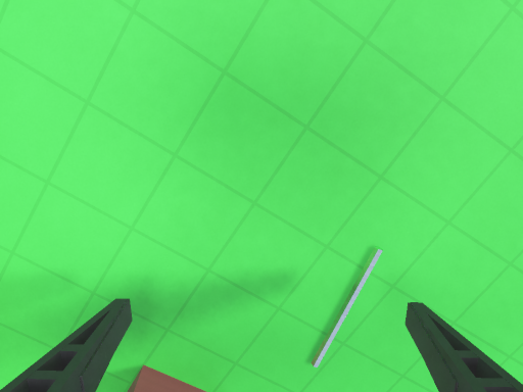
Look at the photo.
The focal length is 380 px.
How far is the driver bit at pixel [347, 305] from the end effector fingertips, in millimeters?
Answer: 44 mm
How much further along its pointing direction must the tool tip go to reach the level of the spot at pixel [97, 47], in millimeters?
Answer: 26 mm
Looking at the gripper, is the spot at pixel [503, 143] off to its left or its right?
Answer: right
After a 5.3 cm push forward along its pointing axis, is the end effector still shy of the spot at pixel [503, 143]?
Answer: no
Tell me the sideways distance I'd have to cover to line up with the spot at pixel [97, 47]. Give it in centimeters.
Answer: left 5.1 cm
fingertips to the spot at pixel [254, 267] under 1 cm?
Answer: no
